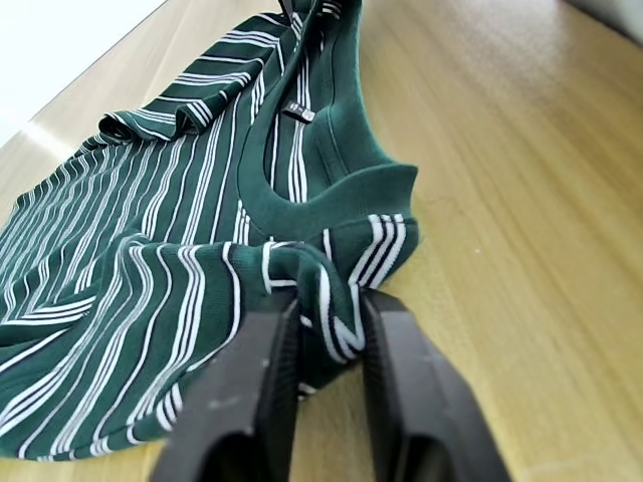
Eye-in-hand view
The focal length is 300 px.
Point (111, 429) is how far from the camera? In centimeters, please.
9.7 cm

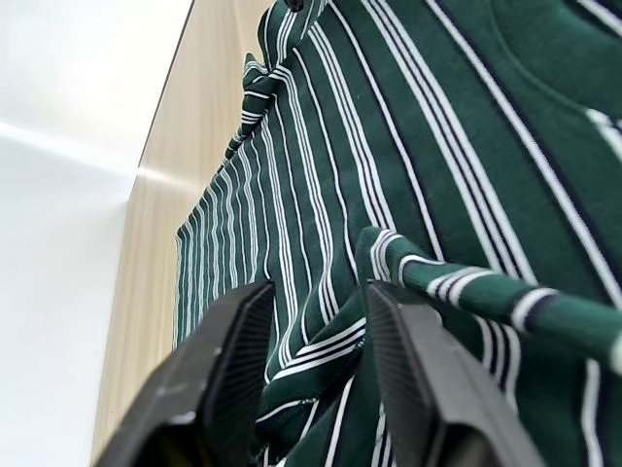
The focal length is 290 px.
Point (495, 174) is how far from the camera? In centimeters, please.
10.0 cm

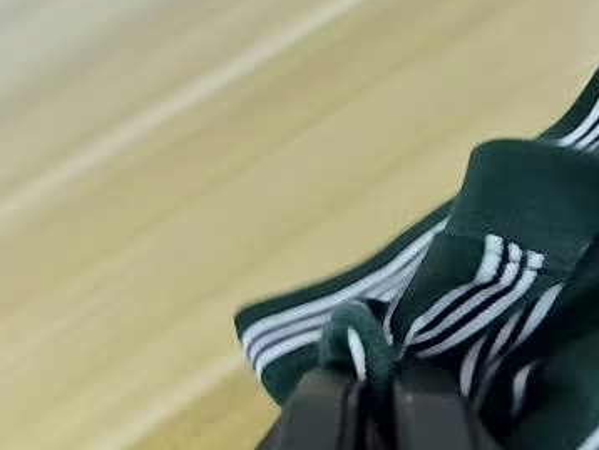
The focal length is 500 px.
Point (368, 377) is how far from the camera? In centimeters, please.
7.7 cm

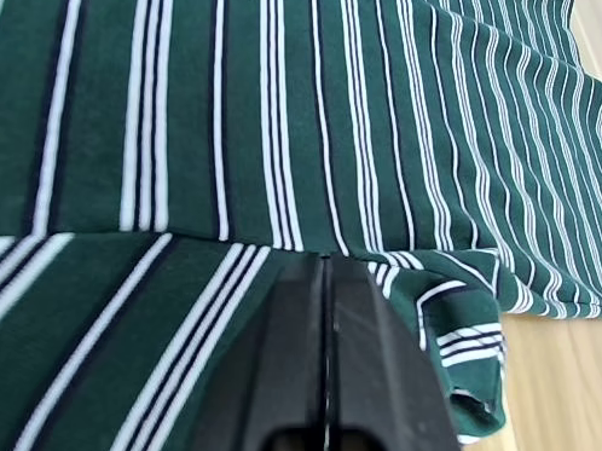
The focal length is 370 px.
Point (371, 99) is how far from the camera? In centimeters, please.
17.4 cm

